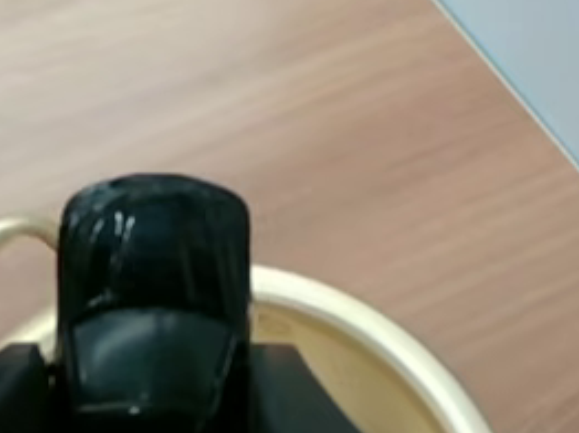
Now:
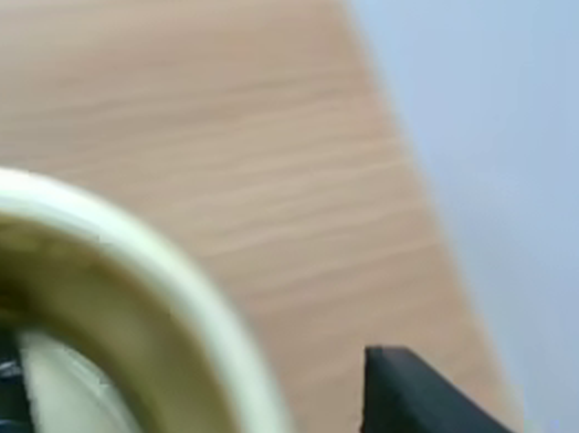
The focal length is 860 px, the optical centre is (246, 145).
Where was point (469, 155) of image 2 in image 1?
out of view
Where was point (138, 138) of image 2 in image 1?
[323, 224]
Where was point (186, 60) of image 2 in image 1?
[351, 149]
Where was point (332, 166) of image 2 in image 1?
[508, 208]
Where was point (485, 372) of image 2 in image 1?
out of view
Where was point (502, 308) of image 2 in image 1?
out of view
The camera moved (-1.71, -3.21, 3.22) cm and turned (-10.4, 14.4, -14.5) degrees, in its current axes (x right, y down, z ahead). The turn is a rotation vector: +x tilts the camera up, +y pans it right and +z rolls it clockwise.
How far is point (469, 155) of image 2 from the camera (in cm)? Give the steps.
In image 1: out of view, so can't triangulate
Depth by eye ≈ 30.6 cm
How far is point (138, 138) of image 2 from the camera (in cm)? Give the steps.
In image 1: (323, 224)
Lens distortion: small
Corrected for the turn = (323, 224) rotated by (10.4, -14.4, 14.5) degrees = (105, 58)
Shift in y = 58 − 138 = -80 px
Pixels from centre = 58 − 145 = -87 px
Depth = (focal length × move down − pixels from centre × move ahead) ÷ shift = (860 × (-3.21) − (-87) × 3.22) ÷ (-80) = (-2760.6 − (-280.14)) ÷ (-80) = -2480.46 ÷ (-80) = 31.0 cm
